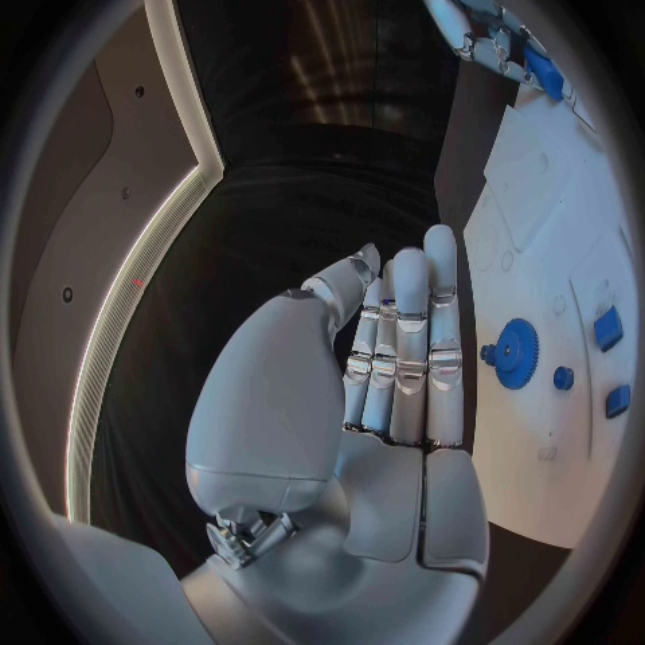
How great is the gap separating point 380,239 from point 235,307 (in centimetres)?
70.2

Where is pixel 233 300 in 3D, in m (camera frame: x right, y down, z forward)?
(-0.413, -0.080, 0.758)

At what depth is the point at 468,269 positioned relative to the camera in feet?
0.927

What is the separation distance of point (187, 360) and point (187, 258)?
1.796 feet

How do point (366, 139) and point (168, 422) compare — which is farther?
point (366, 139)

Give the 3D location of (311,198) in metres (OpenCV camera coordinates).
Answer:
(-0.079, -0.561, 0.938)

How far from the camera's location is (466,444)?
0.188 metres

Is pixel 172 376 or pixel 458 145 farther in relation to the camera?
pixel 172 376

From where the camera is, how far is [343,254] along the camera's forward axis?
2.556ft

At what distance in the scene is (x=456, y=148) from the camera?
346mm

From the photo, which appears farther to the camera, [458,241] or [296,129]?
[296,129]

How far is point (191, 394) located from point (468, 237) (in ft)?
3.284

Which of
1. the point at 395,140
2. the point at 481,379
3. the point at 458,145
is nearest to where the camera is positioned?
the point at 481,379

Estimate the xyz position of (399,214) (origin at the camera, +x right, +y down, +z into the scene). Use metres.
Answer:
(0.391, -0.455, 0.850)

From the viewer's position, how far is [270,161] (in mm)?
1158

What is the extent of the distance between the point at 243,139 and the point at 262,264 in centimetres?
98.3

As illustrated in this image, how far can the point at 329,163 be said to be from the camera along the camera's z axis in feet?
3.475

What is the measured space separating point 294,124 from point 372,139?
19.97 inches

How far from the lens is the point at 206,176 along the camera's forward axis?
111.7cm

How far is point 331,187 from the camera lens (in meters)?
0.957

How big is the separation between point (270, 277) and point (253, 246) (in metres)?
0.209

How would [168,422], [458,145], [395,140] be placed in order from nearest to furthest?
[458,145] < [168,422] < [395,140]

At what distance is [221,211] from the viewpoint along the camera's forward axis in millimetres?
1017
